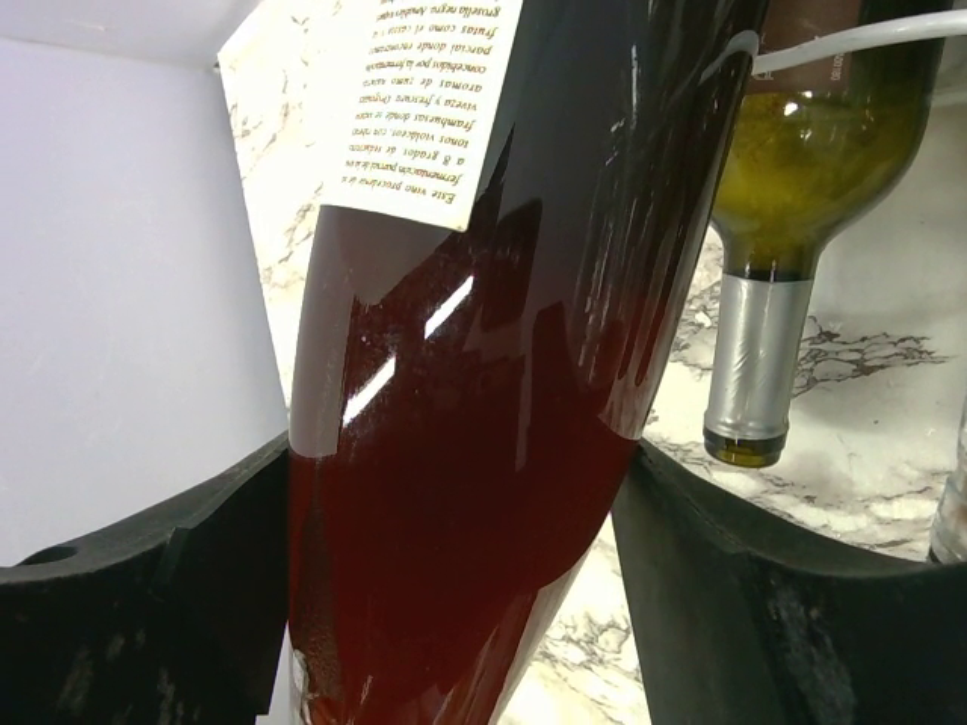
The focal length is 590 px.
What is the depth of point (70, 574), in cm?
6.4
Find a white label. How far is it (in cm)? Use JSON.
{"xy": [416, 106], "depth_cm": 7.6}
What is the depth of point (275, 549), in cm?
11.6
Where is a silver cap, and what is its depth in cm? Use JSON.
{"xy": [751, 363], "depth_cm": 20.2}
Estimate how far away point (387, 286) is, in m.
0.081
